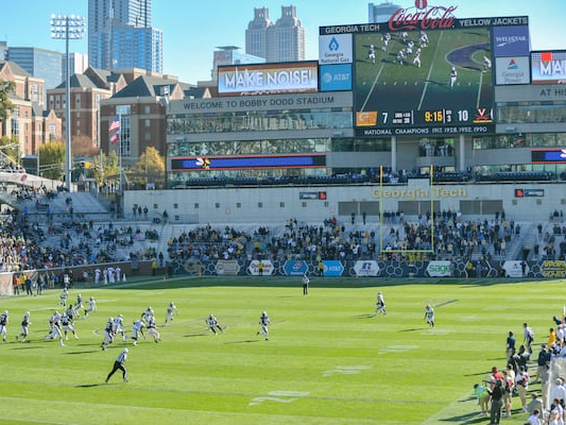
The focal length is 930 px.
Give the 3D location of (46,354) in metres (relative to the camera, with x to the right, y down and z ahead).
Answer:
(-9.17, 5.49, 35.92)

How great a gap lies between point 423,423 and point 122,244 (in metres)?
57.0

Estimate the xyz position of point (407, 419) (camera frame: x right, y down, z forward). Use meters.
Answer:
(3.30, 5.49, 24.76)

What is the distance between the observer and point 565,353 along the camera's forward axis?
2658 centimetres

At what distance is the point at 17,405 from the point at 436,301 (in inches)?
1146

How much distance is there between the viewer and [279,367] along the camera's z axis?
106 ft

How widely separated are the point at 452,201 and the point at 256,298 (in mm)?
29646

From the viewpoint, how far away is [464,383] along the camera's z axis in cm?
2910

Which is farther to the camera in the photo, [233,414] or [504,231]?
[504,231]

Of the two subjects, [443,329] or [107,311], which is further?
[107,311]

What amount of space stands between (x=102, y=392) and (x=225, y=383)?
3892 millimetres

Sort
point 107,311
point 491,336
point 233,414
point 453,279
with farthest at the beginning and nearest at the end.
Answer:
1. point 453,279
2. point 107,311
3. point 491,336
4. point 233,414

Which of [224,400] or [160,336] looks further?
[160,336]

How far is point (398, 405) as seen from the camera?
2632 centimetres

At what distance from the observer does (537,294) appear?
53.9m

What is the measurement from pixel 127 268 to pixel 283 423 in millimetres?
51280

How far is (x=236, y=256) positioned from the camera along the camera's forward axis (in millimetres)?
75210

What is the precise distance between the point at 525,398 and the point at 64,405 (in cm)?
1318

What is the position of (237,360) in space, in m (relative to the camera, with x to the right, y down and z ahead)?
(-1.65, 5.35, 33.61)

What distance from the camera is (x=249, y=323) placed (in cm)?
4361

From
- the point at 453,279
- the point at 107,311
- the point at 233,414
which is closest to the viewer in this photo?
the point at 233,414

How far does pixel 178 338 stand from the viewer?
39.3m

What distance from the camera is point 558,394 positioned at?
23350mm
